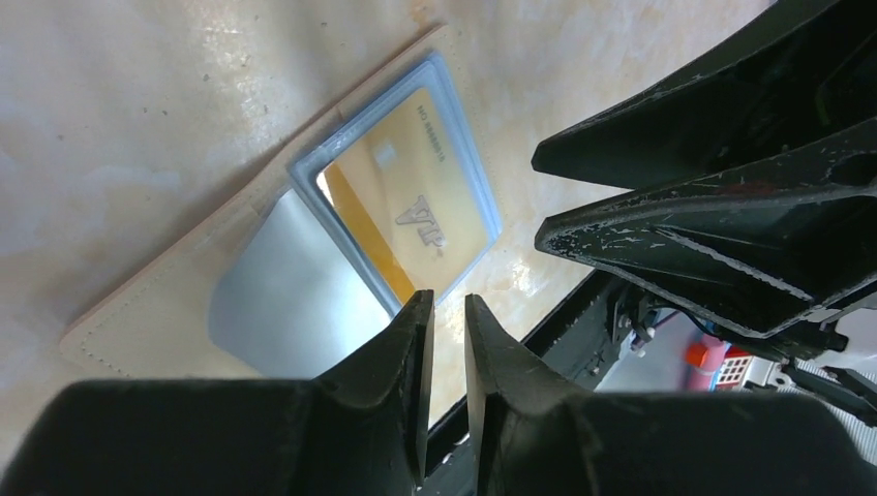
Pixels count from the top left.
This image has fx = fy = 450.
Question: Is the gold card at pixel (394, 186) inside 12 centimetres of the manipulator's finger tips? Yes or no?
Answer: Yes.

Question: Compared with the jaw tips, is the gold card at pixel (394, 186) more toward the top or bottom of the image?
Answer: Top.

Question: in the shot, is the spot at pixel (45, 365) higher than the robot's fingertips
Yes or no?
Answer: No.

